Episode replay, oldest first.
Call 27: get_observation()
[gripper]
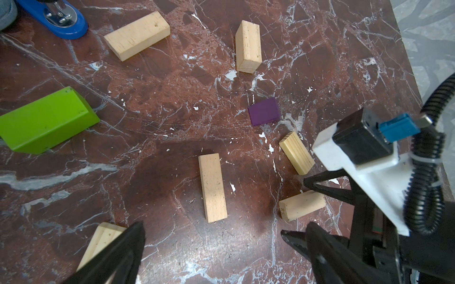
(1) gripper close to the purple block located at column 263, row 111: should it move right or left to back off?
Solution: Left
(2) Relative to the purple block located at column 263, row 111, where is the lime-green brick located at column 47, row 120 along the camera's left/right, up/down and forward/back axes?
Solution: 21.6 cm left, 2.4 cm down, 9.5 cm back
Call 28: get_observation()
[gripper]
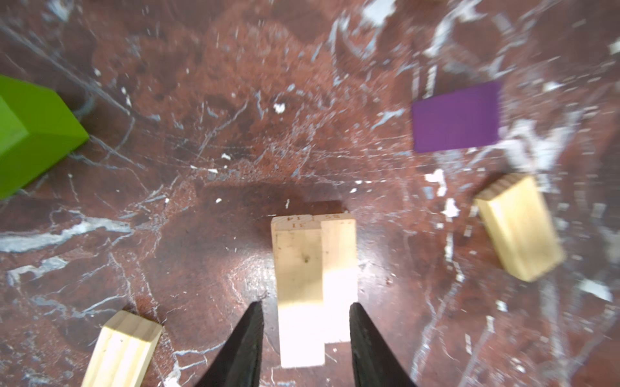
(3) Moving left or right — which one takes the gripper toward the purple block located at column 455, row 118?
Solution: Right
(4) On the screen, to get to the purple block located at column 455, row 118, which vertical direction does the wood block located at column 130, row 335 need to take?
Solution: Up
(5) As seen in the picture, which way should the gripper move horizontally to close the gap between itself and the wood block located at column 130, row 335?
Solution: Left
